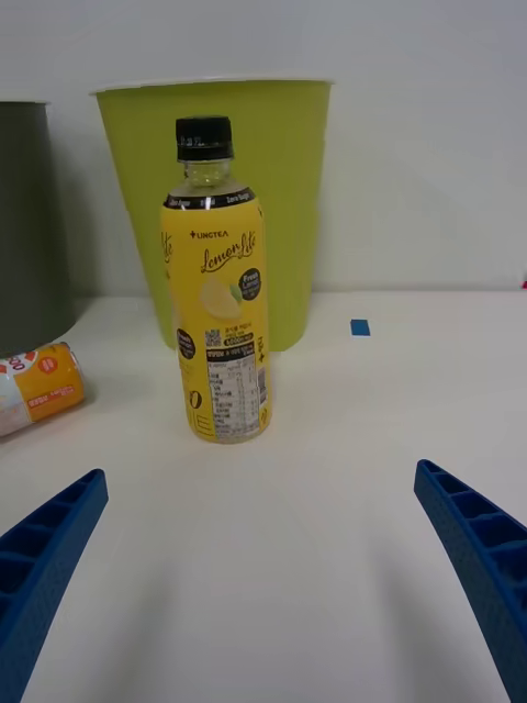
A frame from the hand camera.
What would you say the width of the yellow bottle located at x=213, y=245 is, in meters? 0.058
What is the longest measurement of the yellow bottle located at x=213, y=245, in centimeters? 20.4
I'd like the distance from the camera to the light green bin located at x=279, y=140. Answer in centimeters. 31.7
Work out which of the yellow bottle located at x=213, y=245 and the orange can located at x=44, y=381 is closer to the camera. yellow bottle
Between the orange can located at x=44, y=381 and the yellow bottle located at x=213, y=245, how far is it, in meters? 0.179
